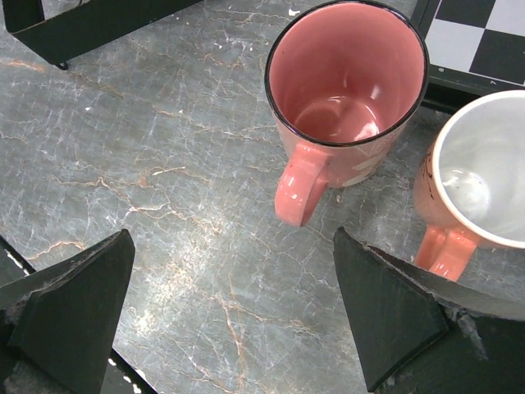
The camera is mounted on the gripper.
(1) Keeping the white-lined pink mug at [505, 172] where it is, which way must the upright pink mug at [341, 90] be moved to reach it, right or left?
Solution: right
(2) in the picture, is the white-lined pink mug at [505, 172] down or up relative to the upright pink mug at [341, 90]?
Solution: down
